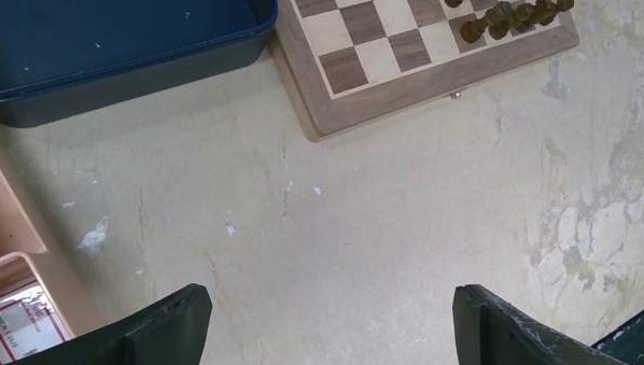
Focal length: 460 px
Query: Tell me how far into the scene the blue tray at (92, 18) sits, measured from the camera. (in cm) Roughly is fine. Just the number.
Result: 33
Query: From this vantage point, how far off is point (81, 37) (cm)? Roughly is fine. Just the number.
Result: 32
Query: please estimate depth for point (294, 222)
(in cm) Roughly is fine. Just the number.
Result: 35
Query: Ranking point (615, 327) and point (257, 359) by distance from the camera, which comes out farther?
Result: point (615, 327)
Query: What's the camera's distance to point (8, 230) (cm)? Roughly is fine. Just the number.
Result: 28
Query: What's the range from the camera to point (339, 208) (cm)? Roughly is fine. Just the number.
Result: 36
